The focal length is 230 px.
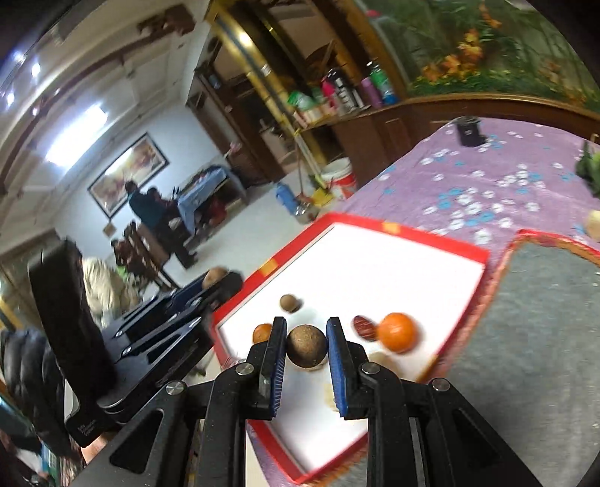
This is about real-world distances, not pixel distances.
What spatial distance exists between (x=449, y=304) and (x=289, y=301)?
17.6cm

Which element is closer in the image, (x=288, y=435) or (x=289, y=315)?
(x=288, y=435)

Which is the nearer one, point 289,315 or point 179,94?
point 289,315

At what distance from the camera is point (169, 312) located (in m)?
0.169

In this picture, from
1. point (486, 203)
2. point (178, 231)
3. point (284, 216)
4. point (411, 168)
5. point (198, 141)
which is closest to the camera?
point (486, 203)

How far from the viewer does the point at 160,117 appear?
3.478 metres

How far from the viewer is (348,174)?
1839 millimetres

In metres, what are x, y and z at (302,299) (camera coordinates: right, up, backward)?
(0.000, -0.042, -0.294)

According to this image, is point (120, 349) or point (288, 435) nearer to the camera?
point (120, 349)

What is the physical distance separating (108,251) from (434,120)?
577.1cm

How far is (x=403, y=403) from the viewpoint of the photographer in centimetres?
5.8

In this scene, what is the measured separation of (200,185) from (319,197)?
2154mm

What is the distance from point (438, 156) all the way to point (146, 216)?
3373 millimetres

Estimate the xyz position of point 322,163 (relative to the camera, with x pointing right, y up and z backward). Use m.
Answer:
(0.199, 1.004, -2.082)

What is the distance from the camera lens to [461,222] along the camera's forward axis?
9.96 inches

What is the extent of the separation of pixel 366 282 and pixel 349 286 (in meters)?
0.021

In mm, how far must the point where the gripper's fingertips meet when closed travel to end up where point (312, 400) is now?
103

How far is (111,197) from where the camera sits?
3.498m

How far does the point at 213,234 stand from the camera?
345.4 cm

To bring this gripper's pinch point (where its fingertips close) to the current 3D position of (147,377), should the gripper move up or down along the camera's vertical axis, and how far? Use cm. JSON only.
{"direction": "down", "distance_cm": 2.0}

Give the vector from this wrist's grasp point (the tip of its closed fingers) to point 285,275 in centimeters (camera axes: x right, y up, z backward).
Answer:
(-2.5, 2.2, -21.9)

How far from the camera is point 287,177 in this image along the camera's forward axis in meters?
3.593

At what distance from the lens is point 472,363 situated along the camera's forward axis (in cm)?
13.9

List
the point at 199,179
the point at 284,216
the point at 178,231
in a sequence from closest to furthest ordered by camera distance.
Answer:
the point at 284,216
the point at 178,231
the point at 199,179

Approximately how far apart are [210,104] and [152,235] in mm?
2681

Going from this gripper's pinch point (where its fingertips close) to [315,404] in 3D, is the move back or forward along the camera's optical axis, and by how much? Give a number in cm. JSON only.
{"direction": "forward", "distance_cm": 5.2}

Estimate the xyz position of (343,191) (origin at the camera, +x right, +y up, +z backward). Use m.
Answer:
(0.367, 0.654, -1.933)
